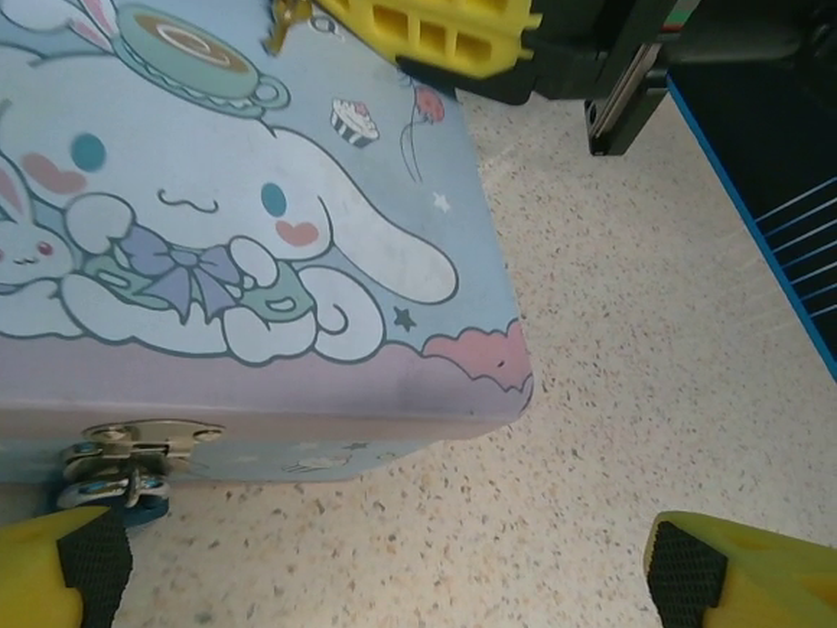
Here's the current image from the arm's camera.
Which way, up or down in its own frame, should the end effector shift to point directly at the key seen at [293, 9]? Up
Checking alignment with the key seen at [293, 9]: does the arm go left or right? Left
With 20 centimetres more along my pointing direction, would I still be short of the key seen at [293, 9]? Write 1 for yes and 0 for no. 0
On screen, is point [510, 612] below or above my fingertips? Below
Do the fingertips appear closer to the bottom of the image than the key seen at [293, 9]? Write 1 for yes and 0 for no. 1
